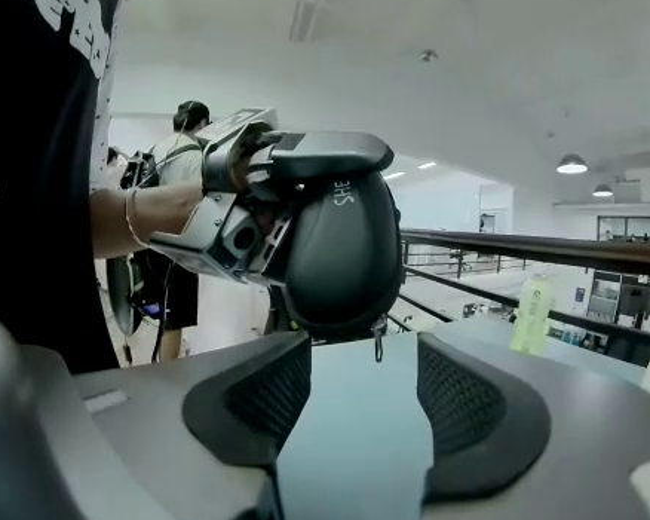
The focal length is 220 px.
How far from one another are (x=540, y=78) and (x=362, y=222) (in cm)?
431.5

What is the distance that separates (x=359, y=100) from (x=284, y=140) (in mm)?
3316

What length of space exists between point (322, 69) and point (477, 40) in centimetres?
215.3

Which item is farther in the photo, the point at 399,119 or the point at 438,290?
the point at 438,290

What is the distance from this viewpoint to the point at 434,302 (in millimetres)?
3912

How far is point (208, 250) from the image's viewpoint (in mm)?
146

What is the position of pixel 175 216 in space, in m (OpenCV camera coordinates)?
(-0.128, -0.033, 0.177)

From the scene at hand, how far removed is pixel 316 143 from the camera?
134mm

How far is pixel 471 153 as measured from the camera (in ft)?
10.55

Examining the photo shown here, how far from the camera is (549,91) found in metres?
1.80

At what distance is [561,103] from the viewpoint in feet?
6.14

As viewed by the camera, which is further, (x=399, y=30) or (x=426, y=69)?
(x=426, y=69)

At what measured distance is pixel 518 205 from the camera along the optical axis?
13.745ft

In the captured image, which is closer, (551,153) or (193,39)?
(193,39)

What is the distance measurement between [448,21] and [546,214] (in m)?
5.93

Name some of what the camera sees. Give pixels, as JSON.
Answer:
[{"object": "rounded black glasses case", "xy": [337, 235]}]

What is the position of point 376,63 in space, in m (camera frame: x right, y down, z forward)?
(0.627, -2.748, 2.365)

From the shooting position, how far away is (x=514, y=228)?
4.30 m
